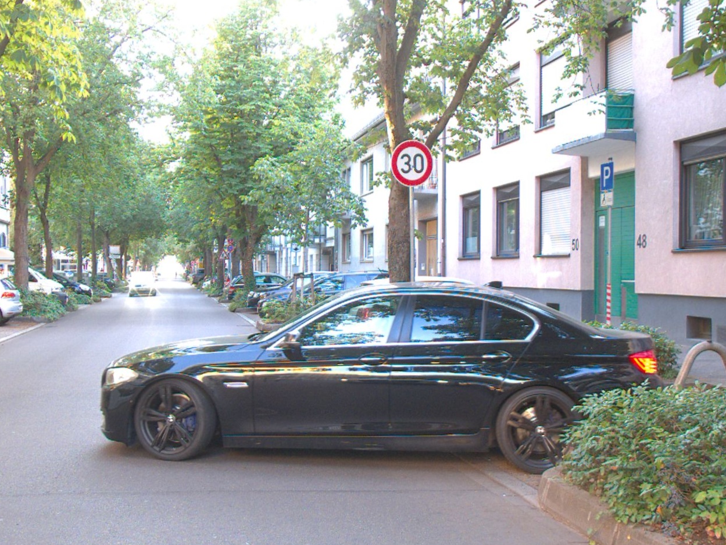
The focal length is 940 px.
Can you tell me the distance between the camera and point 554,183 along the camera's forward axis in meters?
23.2

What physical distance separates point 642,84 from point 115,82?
18.2 metres

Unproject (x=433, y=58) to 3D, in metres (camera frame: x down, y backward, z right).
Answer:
(-3.25, -15.05, 1.12)

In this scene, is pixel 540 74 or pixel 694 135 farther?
pixel 540 74

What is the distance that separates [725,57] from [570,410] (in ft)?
35.6

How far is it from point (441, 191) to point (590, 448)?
2661 cm

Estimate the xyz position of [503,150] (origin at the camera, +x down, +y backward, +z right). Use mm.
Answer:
(-3221, -26415, 3890)

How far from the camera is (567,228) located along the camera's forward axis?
22699 mm

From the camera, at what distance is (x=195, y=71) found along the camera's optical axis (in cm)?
3061

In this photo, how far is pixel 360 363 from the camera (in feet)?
24.8

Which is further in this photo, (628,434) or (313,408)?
(313,408)

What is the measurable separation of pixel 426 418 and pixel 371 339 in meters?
0.75

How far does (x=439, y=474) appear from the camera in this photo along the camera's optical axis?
7.46 metres

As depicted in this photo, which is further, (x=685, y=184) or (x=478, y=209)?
(x=478, y=209)

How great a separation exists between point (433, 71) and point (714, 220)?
6179 mm

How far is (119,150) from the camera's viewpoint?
36.1m

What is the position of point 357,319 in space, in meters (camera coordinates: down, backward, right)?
(0.37, -7.76, -0.04)

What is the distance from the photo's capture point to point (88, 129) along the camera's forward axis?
33829 mm

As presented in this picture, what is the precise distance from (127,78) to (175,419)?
25439mm

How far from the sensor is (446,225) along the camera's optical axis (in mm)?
31664

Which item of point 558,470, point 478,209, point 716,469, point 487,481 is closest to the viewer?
point 716,469

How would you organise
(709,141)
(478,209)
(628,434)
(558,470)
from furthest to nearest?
(478,209) > (709,141) > (558,470) > (628,434)

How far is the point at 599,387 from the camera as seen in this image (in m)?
7.62
